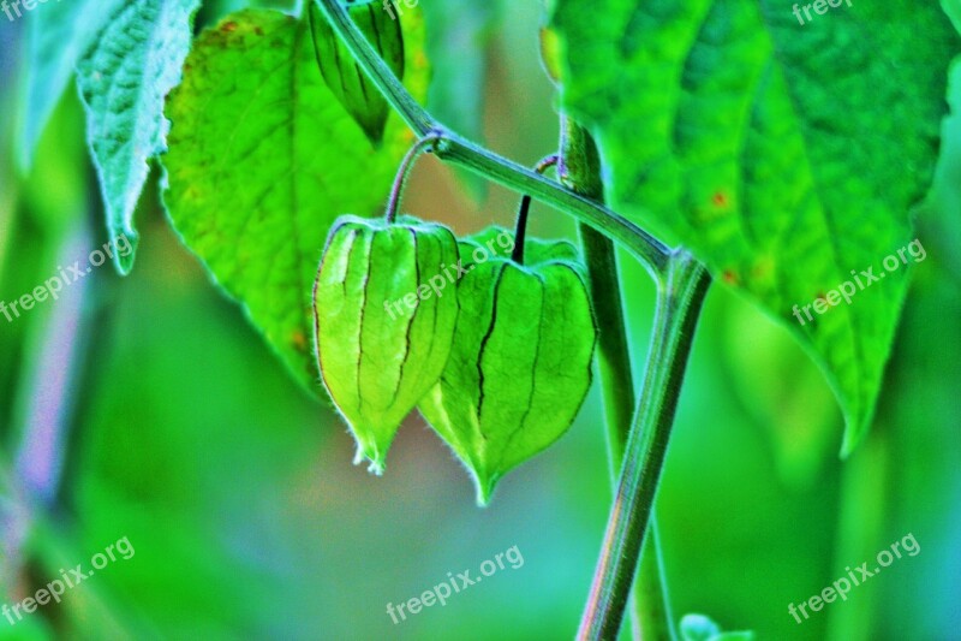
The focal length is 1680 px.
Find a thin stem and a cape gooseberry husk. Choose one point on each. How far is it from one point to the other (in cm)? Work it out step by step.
Thin stem: at (615, 371), depth ≈ 25.4 cm
Cape gooseberry husk: at (514, 360), depth ≈ 25.3 cm
Difference across the image ≈ 1.5 cm
Depth difference = 25.4 - 25.3 = 0.1 cm
Distance = √(difference across the image² + depth difference²) = √(1.5² + 0.1²) = 1.5 cm
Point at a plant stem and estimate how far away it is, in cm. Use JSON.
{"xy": [646, 445], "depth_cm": 23.9}
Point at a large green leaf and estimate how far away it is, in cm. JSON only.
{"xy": [274, 166], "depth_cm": 29.1}
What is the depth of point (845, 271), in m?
0.194
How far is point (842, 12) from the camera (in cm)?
20.2
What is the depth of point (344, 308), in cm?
25.0
